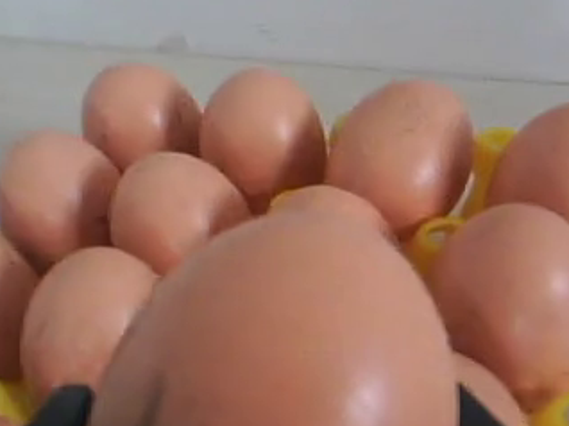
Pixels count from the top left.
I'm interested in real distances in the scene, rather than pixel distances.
dist the spot at (550, 22) to the spot at (319, 129) = 12.8 cm
estimated depth of the spot at (165, 126) = 30.3 cm
the spot at (550, 22) depth value = 36.0 cm
the spot at (319, 129) depth beyond the spot at (217, 310) = 19.6 cm
